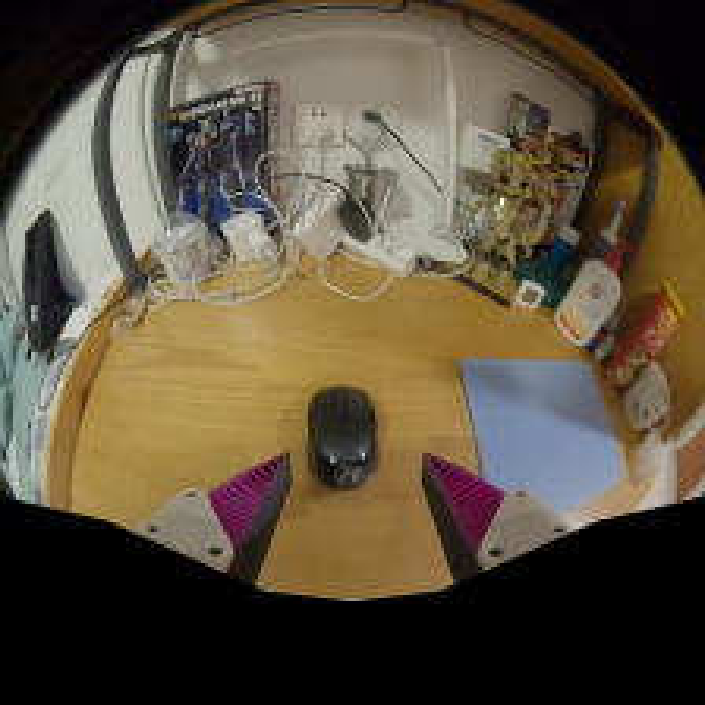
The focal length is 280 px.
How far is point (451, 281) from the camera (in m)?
0.41
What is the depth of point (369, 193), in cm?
38.6
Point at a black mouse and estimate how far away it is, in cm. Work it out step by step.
Location: (341, 420)
Opposite edges: (310, 437), (376, 437)
Size in pixels = 376 - 310 = 66 px
Real size ~ 5.4 cm
Depth = focal length * real size / size in pixels = 280 * 5.4 / 66 = 22.9 cm
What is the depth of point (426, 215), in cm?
49.7
